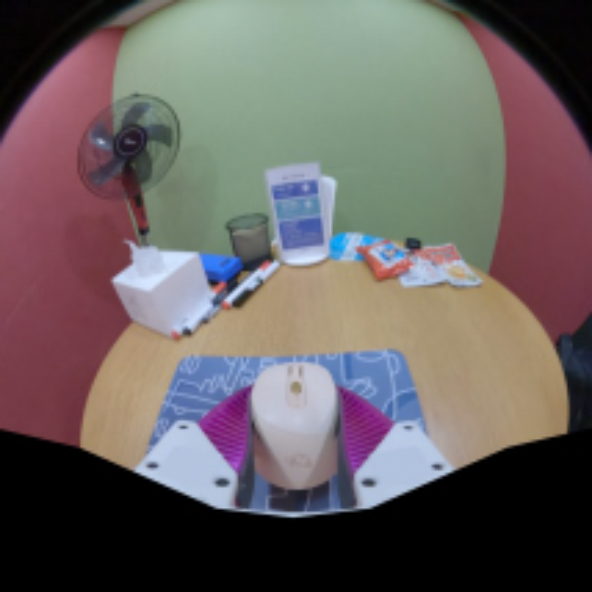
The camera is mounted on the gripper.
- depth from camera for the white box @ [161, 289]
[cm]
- ~31.8 centimeters.
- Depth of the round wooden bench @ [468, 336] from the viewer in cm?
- ~28.9 centimeters.
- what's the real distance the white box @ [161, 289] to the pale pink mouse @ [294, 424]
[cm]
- ~29.7 centimeters.
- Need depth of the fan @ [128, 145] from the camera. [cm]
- ~55.4 centimeters.
